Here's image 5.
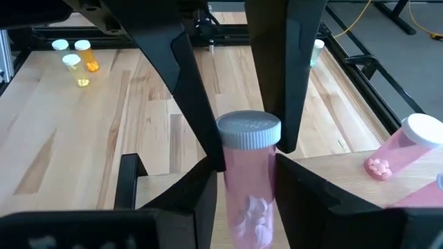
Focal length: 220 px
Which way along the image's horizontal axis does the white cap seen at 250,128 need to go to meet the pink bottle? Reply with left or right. Right.
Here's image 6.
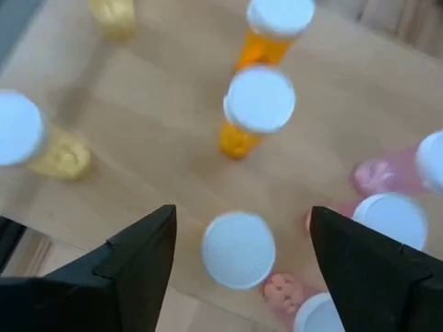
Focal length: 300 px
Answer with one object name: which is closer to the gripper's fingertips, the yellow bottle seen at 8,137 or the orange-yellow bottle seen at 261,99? The orange-yellow bottle.
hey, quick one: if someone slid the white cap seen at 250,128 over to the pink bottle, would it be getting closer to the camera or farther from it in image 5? Farther.
